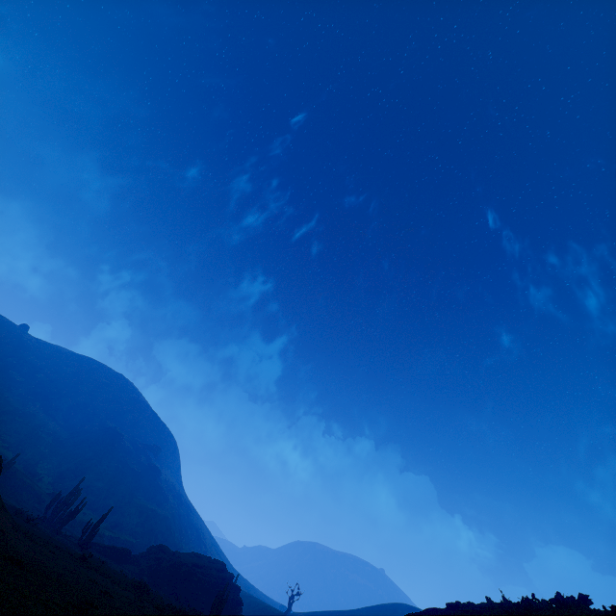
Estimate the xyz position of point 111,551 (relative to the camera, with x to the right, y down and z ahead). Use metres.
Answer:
(-23.25, 28.82, 36.38)

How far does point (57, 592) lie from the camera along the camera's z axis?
8883mm

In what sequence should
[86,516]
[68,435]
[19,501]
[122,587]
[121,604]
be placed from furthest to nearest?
[68,435]
[86,516]
[19,501]
[122,587]
[121,604]

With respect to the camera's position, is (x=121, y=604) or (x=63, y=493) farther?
(x=63, y=493)

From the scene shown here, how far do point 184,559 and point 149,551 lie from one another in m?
6.30

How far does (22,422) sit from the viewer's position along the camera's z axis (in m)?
70.1

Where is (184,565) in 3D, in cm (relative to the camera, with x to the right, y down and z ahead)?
(-1488, 3098, 3706)

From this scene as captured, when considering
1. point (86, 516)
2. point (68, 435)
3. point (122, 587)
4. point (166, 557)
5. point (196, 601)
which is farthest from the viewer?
point (68, 435)

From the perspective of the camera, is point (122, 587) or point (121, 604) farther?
point (122, 587)

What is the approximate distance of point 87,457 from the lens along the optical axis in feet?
241

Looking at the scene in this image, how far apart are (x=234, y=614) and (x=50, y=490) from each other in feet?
149

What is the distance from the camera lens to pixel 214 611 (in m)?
26.5

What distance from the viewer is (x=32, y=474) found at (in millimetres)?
59812

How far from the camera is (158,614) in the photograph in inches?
559

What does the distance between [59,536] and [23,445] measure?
168ft

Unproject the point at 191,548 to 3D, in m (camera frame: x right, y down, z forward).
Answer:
(-28.71, 58.96, 75.62)

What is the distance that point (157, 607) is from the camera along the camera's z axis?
17.0 meters

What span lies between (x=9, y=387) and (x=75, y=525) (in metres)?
50.0

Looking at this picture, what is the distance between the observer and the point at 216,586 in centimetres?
3769

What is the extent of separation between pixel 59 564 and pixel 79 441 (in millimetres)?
82853

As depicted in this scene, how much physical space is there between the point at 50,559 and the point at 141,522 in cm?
6709

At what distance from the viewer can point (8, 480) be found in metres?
45.9

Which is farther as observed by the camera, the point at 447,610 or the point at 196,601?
the point at 196,601
